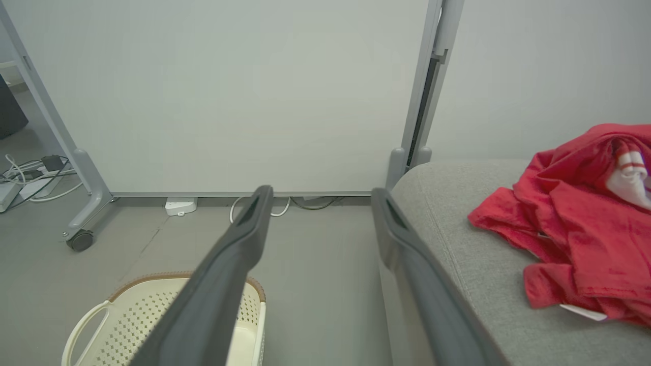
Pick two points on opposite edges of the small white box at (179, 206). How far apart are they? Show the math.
Physical span ≈ 9.9 cm
Edges: (165, 206), (196, 206)
Apparent span = 196 - 165 = 31 px
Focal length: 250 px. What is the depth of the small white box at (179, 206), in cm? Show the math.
Depth = focal length * physical span / apparent span = 250 * 9.9 / 31 = 79.8 cm
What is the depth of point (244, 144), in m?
0.70
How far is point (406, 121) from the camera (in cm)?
67.3
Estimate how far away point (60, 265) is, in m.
0.66
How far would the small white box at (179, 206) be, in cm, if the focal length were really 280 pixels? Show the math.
Depth = focal length * physical span / apparent span = 280 * 9.9 / 31 = 89.4 cm
